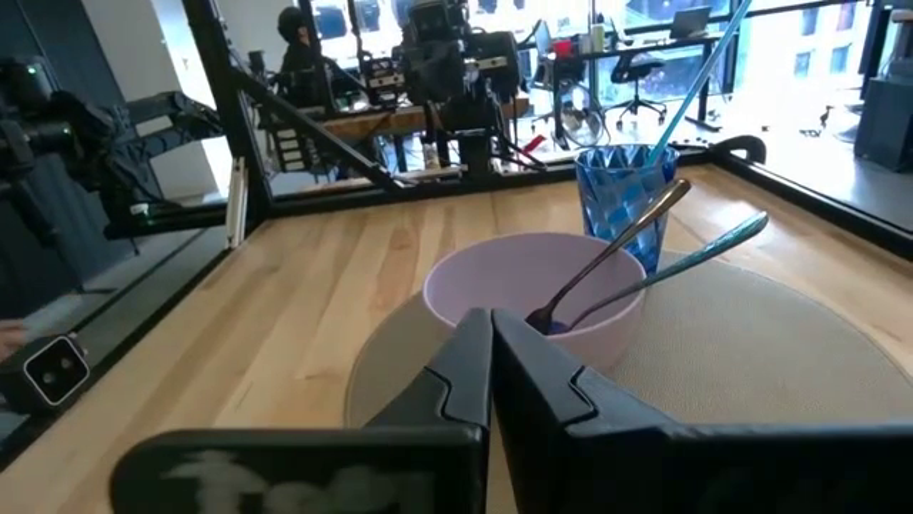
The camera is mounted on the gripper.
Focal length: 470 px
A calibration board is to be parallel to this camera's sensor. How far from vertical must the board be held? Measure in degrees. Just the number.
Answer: 24
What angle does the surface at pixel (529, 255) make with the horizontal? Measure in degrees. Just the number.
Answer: 61
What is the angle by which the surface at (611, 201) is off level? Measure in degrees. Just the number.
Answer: 84
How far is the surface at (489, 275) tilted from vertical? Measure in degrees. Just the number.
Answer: 24
